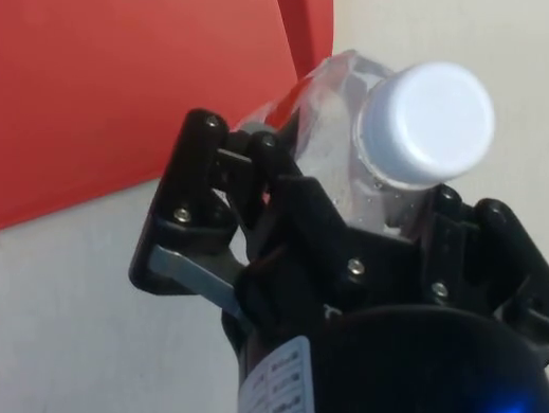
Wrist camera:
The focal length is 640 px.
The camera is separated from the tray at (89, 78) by 0.450 meters.
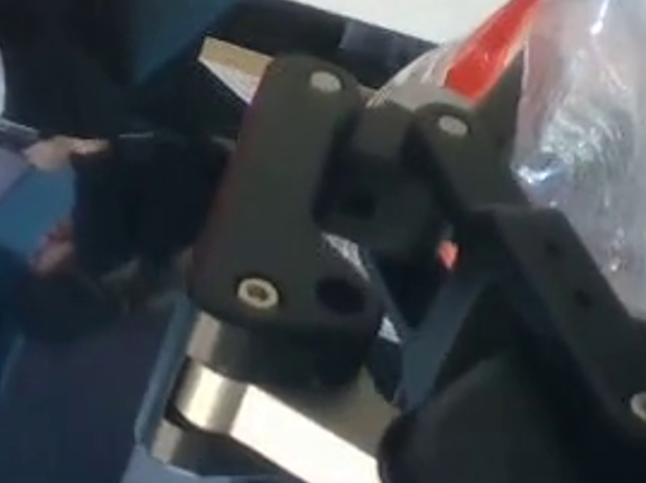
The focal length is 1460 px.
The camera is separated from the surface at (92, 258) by 3.179 meters.
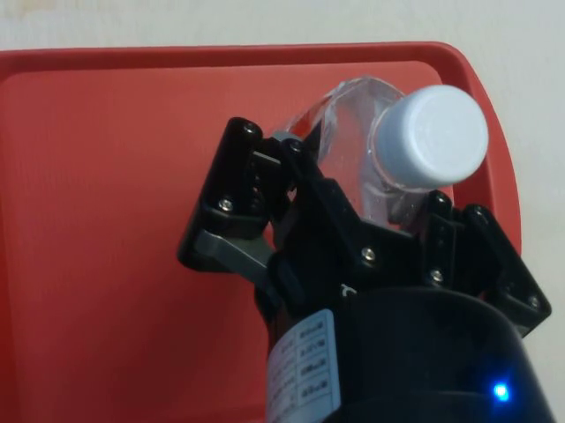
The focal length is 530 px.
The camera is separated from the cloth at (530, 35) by 0.443 meters.
